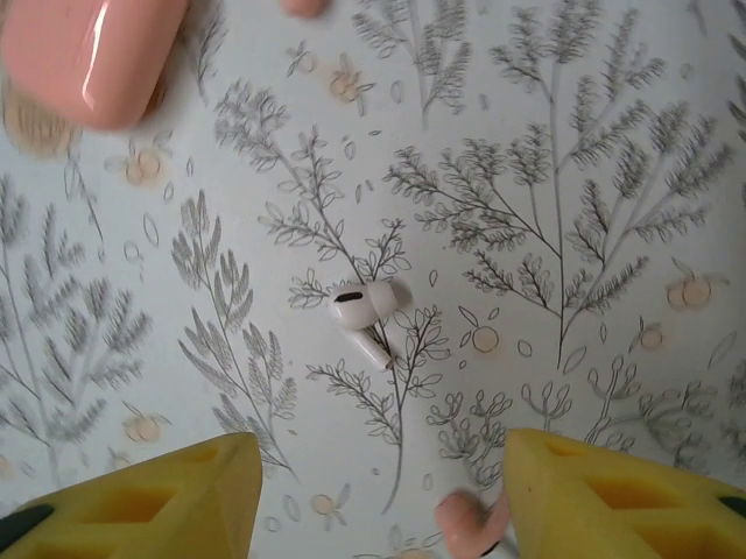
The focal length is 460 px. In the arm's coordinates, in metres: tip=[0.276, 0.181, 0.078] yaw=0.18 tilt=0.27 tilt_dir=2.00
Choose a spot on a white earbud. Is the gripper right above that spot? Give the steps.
White earbud: at (358, 305)
Where the gripper would land: (392, 348)
Gap right in the picture ≈ -0.010 m
Gap up in the picture ≈ 0.019 m
Picture right, in the arm's axes = (cos(yaw), sin(yaw)) = (cos(0.18), sin(0.18)) = (0.984, 0.179)
Picture up, in the arm's axes = (-sin(yaw), cos(yaw)) = (-0.179, 0.984)
Move = gap right × picture right + gap up × picture up = -0.010 × (0.984, 0.179) + 0.019 × (-0.179, 0.984) = (-0.013, 0.017) m
New position = tip + move = (0.276, 0.181) + (-0.013, 0.017) = (0.263, 0.198) m
Distance to move = √((-0.013)² + 0.017²) = 0.021 m
Lined up (within 0.02 m)? 0.021 ≥ 0.02, so no
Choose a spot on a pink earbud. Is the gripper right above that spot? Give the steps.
Pink earbud: at (472, 530)
Where the gripper would land: (392, 348)
Gap right in the picture ≈ 0.028 m
Gap up in the picture ≈ -0.062 m
Picture right, in the arm's axes = (cos(yaw), sin(yaw)) = (cos(0.18), sin(0.18)) = (0.984, 0.179)
Picture up, in the arm's axes = (-sin(yaw), cos(yaw)) = (-0.179, 0.984)
Move = gap right × picture right + gap up × picture up = 0.028 × (0.984, 0.179) + (-0.062) × (-0.179, 0.984) = (0.039, -0.056) m
New position = tip + move = (0.276, 0.181) + (0.039, -0.056) = (0.315, 0.125) m
Distance to move = √(0.039² + (-0.056)²) = 0.068 m
Lined up (within 0.02 m)? 0.068 ≥ 0.02, so no
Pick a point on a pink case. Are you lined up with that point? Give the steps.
Pink case: at (86, 57)
Where the gripper would land: (392, 348)
Gap right in the picture ≈ -0.087 m
Gap up in the picture ≈ 0.094 m
Picture right, in the arm's axes = (cos(yaw), sin(yaw)) = (cos(0.18), sin(0.18)) = (0.984, 0.179)
Picture up, in the arm's axes = (-sin(yaw), cos(yaw)) = (-0.179, 0.984)
Move = gap right × picture right + gap up × picture up = -0.087 × (0.984, 0.179) + 0.094 × (-0.179, 0.984) = (-0.102, 0.077) m
New position = tip + move = (0.276, 0.181) + (-0.102, 0.077) = (0.174, 0.258) m
Distance to move = √((-0.102)² + 0.077²) = 0.128 m
Lined up (within 0.02 m)? 0.128 ≥ 0.02, so no
